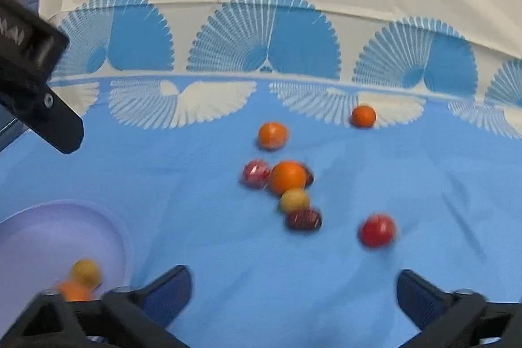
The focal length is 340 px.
How wide should I open the fingers to get around the red fruit @ (377, 231) (m)? about 0.034m
Distance from the lilac plate @ (25, 255) to the red fruit @ (377, 231) (m)? about 0.336m
